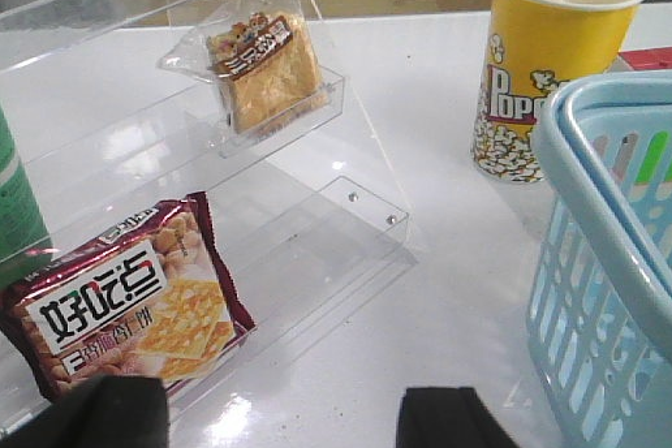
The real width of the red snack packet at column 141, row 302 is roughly 13.6 cm.
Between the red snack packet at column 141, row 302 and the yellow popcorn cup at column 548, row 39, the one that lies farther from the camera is the yellow popcorn cup.
